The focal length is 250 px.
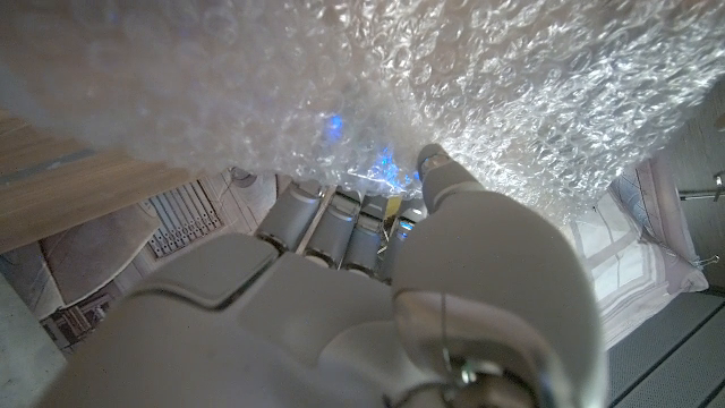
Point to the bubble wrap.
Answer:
(431,92)

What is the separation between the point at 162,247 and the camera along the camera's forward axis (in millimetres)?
478

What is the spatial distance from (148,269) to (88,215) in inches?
4.95

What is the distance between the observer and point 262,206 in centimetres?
52.2

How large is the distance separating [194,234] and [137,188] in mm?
136

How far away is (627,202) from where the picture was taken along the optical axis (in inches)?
27.80

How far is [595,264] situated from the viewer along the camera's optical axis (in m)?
0.652

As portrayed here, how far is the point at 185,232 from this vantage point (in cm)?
48.8

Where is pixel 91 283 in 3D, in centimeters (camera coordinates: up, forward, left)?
(-11.6, 44.4, 48.7)

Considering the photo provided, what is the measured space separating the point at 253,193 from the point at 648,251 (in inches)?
41.35

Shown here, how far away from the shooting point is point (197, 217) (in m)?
0.492

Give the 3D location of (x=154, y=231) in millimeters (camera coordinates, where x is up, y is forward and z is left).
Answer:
(-33, 471, 397)

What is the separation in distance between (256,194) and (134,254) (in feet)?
0.765

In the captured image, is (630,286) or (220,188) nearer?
(220,188)

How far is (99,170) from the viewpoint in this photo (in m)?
0.277

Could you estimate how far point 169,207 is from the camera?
47.7 centimetres

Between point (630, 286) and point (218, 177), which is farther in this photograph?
point (630, 286)
